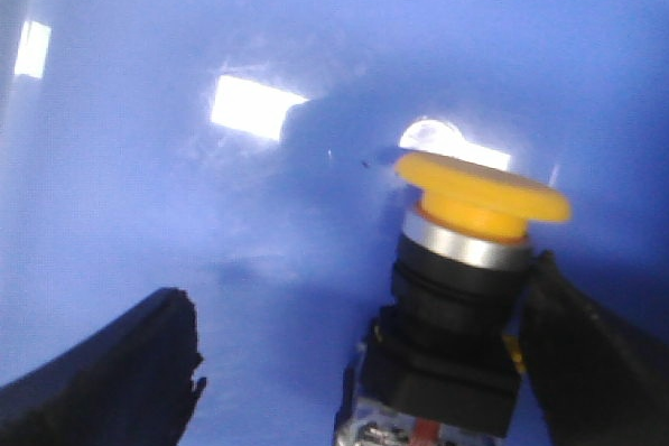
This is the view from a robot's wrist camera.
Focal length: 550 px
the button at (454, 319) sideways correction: Right by 2 cm
